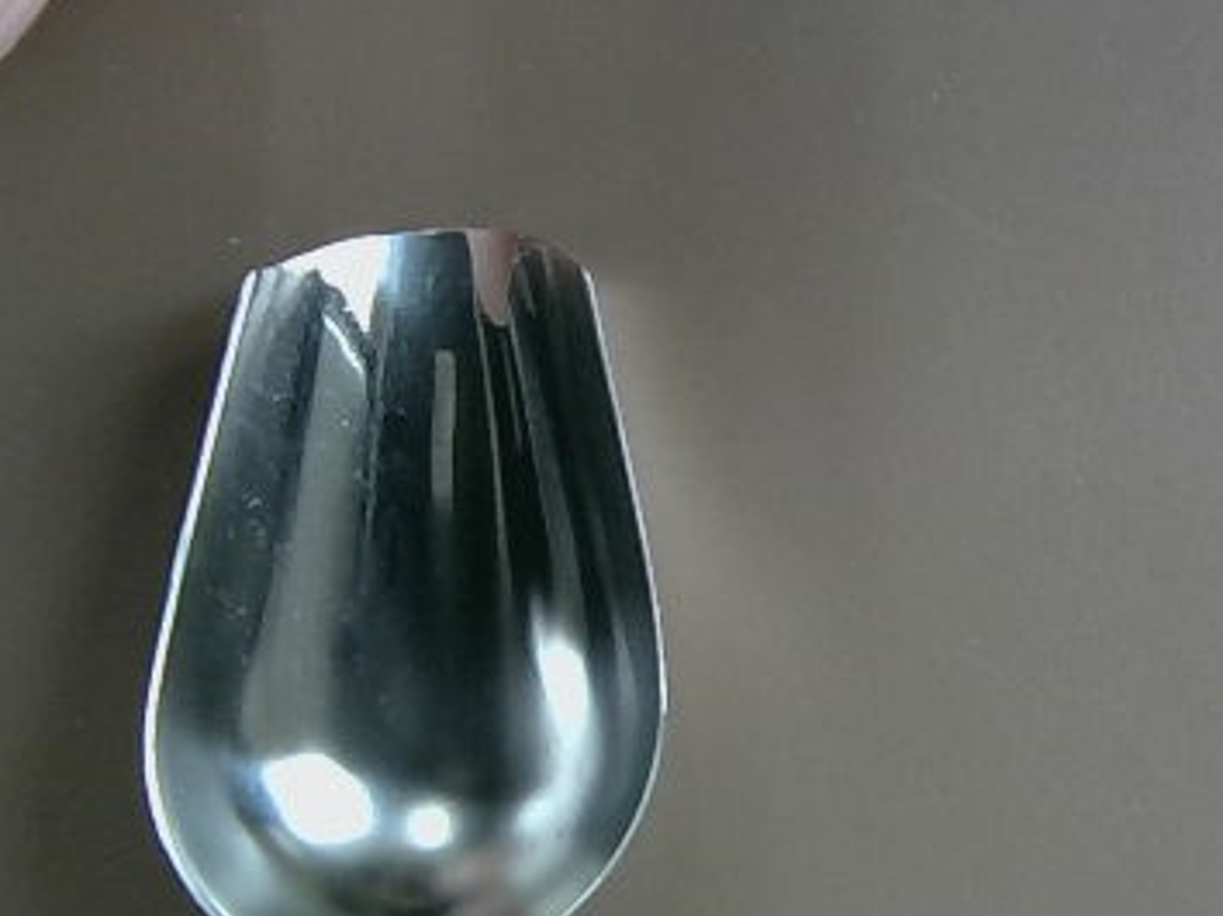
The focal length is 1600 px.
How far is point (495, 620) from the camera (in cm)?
32.0
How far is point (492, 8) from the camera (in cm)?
34.1
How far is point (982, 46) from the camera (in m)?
0.338
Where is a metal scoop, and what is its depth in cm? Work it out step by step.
Location: (399, 627)
Edge pixels: (147, 699), (644, 803)
Apparent size = sqrt((644 - 147)^2 + (803 - 699)^2) = 508 px
Actual size: about 9.8 cm
Depth = focal length * actual size / apparent size = 1600 * 9.8 / 508 = 30.9 cm
